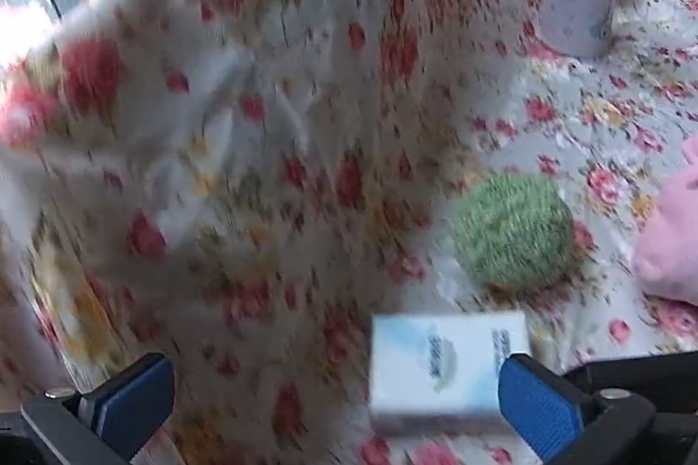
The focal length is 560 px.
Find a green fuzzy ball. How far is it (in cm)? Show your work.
Position in the image: (514, 228)
Edge pixels: (513, 174), (513, 289)
Apparent span = 289 - 174 = 115 px
Physical span ~ 5.8 cm
Depth = focal length * physical span / apparent span = 560 * 5.8 / 115 = 28.2 cm
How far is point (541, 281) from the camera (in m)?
0.27
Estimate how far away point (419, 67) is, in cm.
35.3
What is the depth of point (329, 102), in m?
0.25
